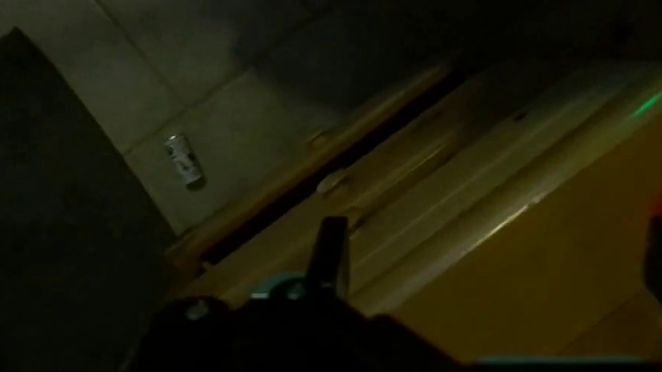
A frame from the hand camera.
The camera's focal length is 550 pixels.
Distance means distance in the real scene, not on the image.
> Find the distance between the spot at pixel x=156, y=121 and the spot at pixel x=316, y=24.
Around 376 millimetres
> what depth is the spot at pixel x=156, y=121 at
Around 1157 millimetres
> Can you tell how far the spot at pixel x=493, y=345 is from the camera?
Around 288 millimetres
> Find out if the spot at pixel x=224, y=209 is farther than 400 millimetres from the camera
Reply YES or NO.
YES
